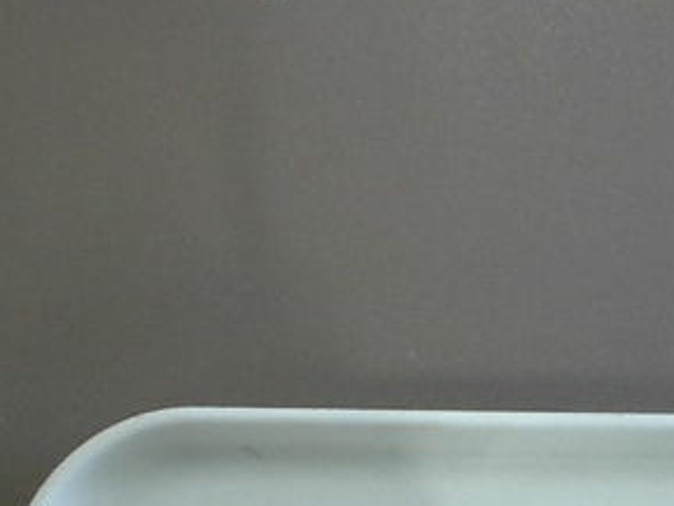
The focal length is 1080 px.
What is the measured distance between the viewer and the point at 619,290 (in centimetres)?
24.1

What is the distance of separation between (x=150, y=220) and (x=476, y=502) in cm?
8.9

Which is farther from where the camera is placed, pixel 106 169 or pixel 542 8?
pixel 542 8

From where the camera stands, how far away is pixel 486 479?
227 millimetres

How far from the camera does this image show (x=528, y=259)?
0.783 feet

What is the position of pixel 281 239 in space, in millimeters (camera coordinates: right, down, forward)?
(-12, -3, 230)

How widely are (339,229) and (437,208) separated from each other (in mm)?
22

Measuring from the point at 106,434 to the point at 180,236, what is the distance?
0.148 ft

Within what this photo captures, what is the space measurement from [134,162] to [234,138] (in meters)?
0.022

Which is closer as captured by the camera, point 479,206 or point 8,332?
point 8,332

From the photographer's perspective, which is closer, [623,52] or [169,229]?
[169,229]

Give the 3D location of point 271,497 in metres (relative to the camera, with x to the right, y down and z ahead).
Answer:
(-0.013, 0.049, 0.219)

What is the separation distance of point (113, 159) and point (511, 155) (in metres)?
0.087

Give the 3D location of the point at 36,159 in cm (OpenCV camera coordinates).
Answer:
(-6.4, -2.0, 22.5)

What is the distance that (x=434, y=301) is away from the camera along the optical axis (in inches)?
9.19

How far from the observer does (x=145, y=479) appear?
0.703 feet

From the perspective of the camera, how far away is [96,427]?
8.54 inches

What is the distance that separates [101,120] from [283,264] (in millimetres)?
50

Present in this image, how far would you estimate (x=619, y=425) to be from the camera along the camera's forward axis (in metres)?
0.230

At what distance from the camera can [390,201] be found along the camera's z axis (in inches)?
9.29

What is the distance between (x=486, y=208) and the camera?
0.239 metres
